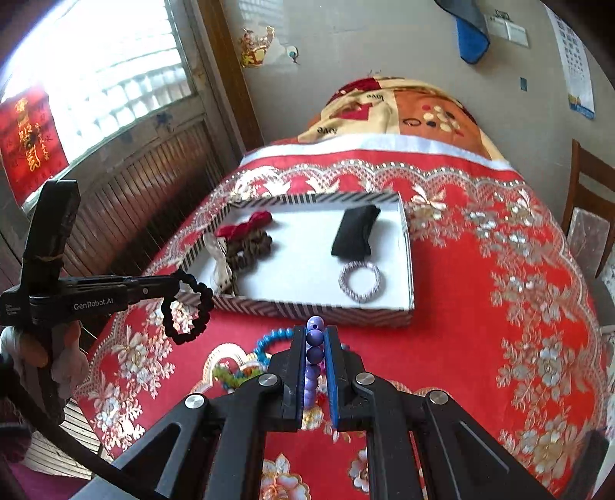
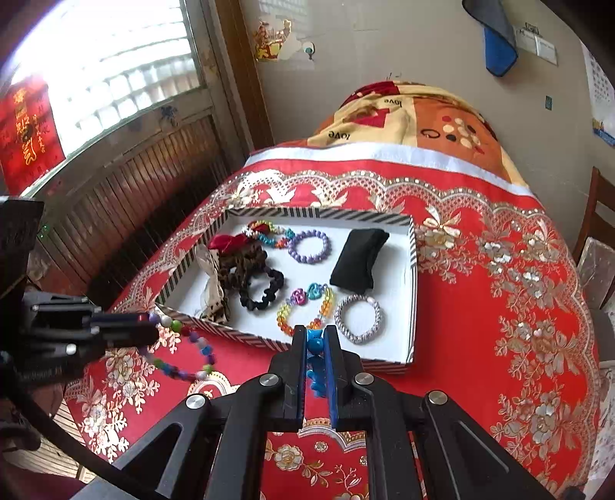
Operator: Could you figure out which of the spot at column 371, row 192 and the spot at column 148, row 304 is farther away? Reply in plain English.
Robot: The spot at column 371, row 192 sits farther back.
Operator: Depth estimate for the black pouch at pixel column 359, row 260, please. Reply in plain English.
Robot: It's about 28.6 cm away.
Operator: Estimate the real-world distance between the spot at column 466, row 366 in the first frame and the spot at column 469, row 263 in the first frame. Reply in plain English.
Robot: 15.0 cm
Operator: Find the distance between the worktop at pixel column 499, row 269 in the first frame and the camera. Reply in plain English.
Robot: Estimated at 25.6 cm.
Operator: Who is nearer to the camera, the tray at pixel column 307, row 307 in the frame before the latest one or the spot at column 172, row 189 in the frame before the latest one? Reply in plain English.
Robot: That would be the tray at pixel column 307, row 307 in the frame before the latest one.
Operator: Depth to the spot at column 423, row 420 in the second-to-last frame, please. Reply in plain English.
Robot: 6.0 cm.
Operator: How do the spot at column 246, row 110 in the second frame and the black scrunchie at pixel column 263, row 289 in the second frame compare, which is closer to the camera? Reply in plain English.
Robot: Closer: the black scrunchie at pixel column 263, row 289 in the second frame
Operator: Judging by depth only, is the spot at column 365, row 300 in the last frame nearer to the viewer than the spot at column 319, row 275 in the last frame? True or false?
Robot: True.
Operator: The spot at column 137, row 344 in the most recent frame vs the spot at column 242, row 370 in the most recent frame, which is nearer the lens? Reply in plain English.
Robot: The closer one is the spot at column 137, row 344 in the most recent frame.
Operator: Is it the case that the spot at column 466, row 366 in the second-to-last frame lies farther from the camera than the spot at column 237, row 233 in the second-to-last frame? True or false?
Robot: False.
